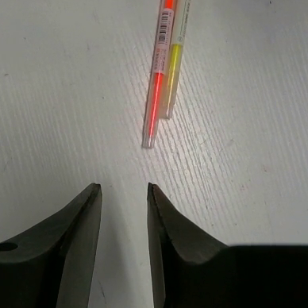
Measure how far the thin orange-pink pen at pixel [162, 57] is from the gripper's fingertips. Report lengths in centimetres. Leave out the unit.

11.8

